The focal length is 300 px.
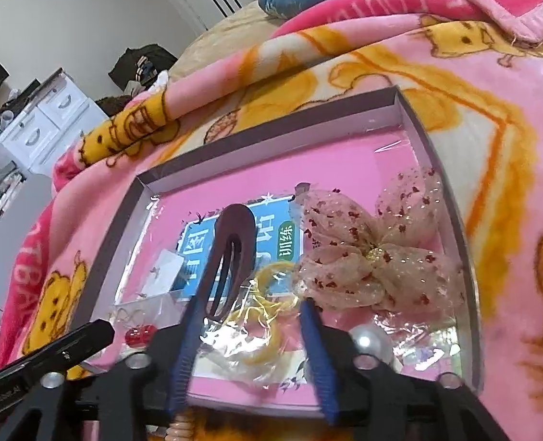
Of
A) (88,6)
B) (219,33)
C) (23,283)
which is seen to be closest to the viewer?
(23,283)

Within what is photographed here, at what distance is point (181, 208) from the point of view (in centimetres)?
30.8

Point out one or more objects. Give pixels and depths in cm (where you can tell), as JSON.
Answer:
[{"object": "bow", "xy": [368, 253], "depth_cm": 15.1}, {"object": "yellow hair ties", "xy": [263, 329]}, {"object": "brown clip", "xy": [229, 253], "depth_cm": 21.0}]

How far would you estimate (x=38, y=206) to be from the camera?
3.143 ft

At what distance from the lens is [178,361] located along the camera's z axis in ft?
0.25

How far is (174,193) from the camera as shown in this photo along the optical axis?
13.14 inches

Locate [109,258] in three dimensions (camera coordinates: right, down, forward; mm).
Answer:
(-170, 40, 277)

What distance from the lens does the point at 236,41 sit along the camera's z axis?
75.9 centimetres

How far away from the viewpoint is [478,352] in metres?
0.09

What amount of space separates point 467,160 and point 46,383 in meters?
0.26

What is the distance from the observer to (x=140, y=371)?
6.8 centimetres

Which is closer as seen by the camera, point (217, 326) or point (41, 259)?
point (217, 326)

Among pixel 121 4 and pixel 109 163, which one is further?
pixel 121 4

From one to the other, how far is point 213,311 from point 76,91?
5.274 ft

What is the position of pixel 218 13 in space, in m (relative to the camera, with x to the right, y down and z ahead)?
(-0.525, -2.259, 2.592)

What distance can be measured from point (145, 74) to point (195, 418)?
212.7cm

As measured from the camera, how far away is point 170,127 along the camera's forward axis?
1.500ft

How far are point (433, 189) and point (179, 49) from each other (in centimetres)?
310.9
